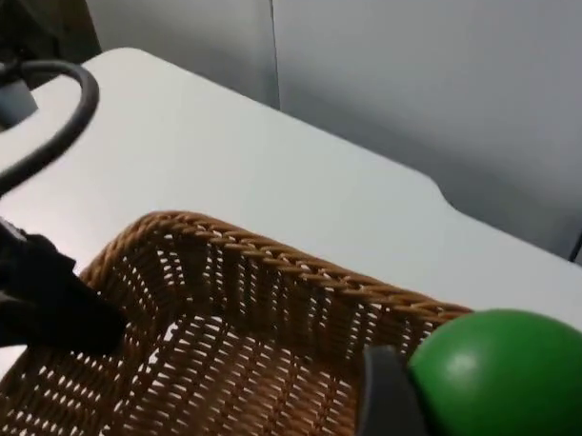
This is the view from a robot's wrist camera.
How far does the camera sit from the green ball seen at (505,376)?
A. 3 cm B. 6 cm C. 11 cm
C
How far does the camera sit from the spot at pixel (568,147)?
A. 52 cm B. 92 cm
A
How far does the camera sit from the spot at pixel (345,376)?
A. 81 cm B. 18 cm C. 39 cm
C
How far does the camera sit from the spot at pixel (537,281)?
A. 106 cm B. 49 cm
B
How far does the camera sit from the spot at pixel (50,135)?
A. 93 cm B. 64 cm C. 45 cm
B
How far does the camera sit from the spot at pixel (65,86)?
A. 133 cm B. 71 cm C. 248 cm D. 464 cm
B
